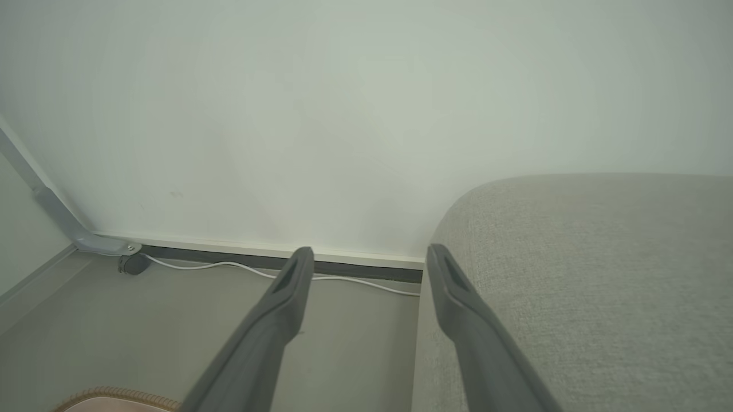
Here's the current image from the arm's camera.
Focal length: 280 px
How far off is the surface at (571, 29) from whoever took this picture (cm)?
about 30.0 cm

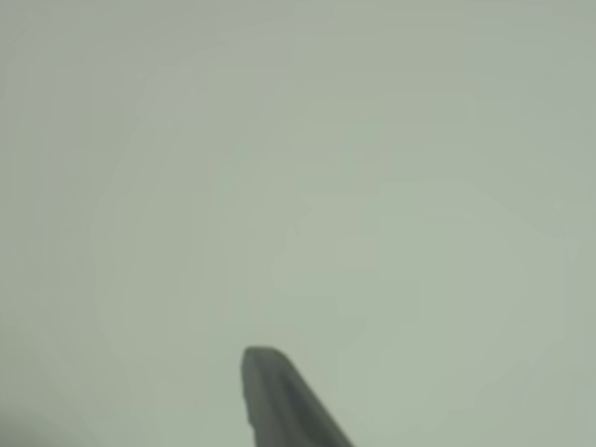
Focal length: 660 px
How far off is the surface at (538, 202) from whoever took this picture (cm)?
about 65.0 cm

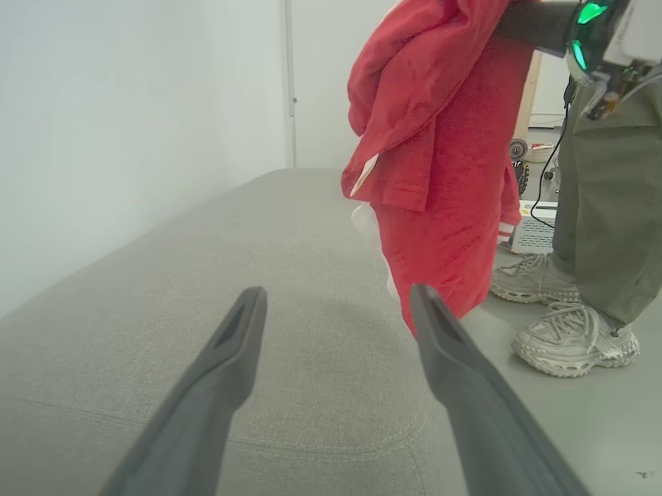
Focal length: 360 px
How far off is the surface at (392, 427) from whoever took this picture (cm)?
about 29.1 cm

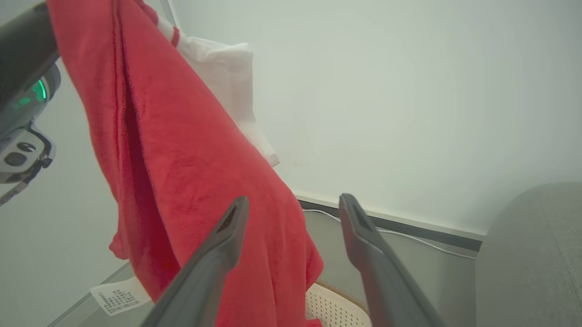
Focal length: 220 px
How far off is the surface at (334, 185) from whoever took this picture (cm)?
about 77.9 cm

